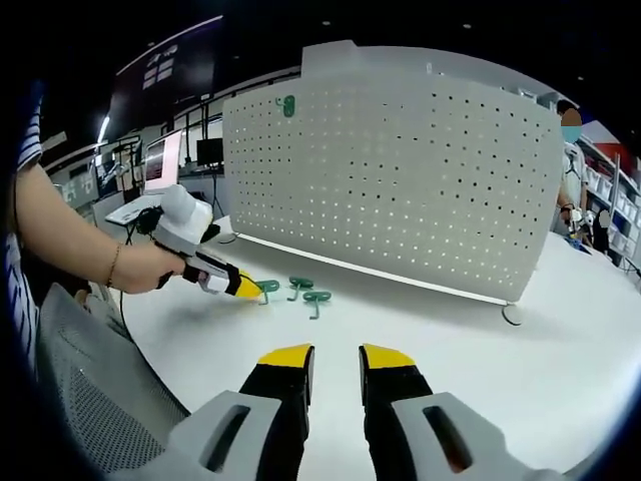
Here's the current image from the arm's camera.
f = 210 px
- I'm checking: the spot at <262, 395> further than 100 mm from the camera? (yes/no)
- No
- Figure out whether the spot at <431, 282> or the spot at <185, 277> is nearer the camera.
- Looks like the spot at <185, 277>.
- Measure the straight-line distance from the spot at <368, 258> to the spot at <262, 395>. [millimeters] No need to be exact.
- About 357 mm apart.
- Is the separation between the spot at <368, 258> and the camera under 700 mm? (yes/no)
- Yes
- What's the z-distance of the spot at <350, 103> from the camera? [millimeters] No need to be exact.
- Its depth is about 293 mm.
- What distance separates the spot at <267, 81> from the camera? [millimeters] No need to be exact.
- Somewhere near 2986 mm.
- If I'm looking through this camera, how far away is the spot at <358, 177>? [millimeters] No need to be exact.
- 346 mm.
